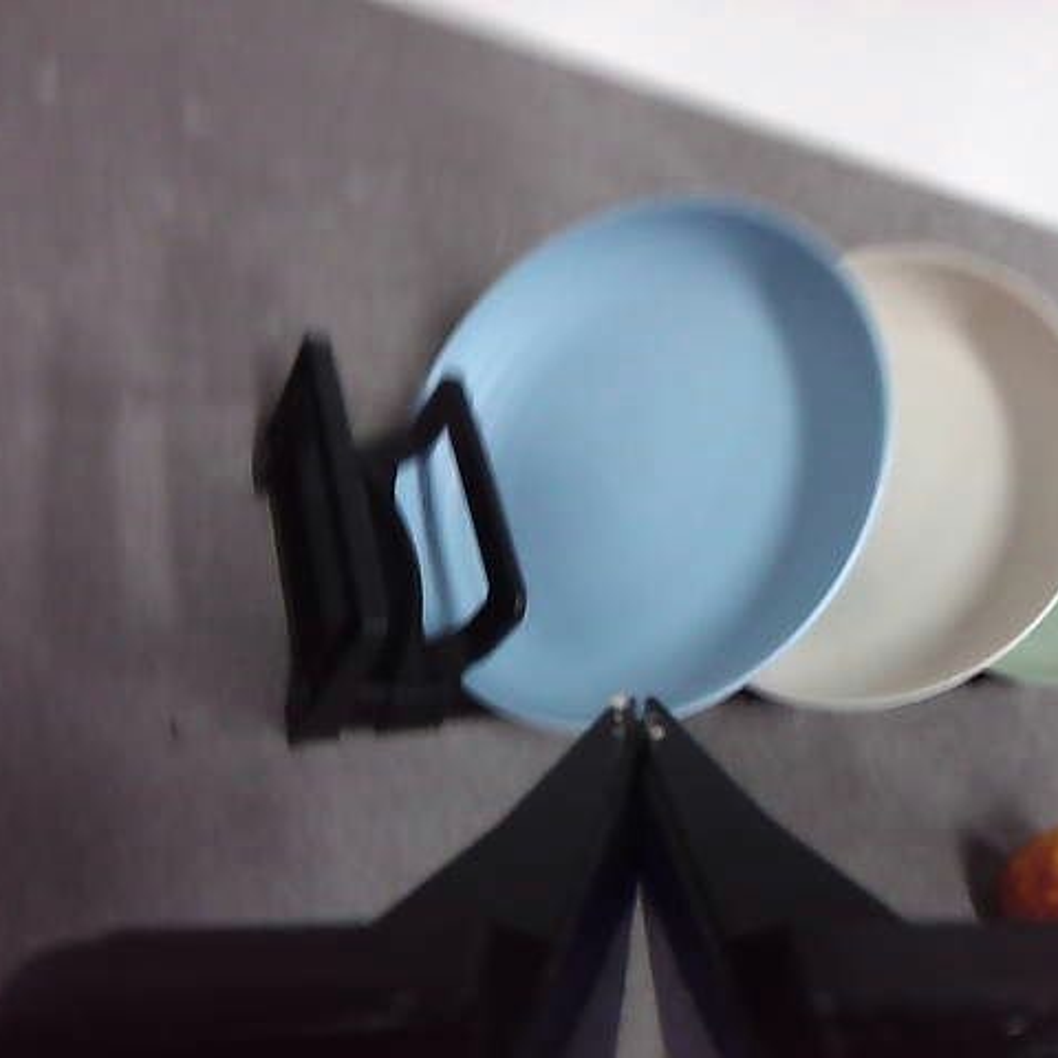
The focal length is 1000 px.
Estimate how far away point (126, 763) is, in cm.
30.8
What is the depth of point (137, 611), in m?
0.338
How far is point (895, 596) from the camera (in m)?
0.408
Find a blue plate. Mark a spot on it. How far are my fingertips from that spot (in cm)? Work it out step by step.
Where the fingertips would meet: pixel (635, 732), depth ≈ 13.3 cm
Blue plate: pixel (671, 373), depth ≈ 38.7 cm
Forward = object depth − fingertip depth = 38.7 − 13.3 = 25.4 cm
Right of the fingertips ≈ 1.4 cm
Down from the fingertips ≈ -8.8 cm
Straight-line distance = √(forward² + right² + down²) = √(25.4² + 1.4² + (-8.8)²) = 26.9 cm
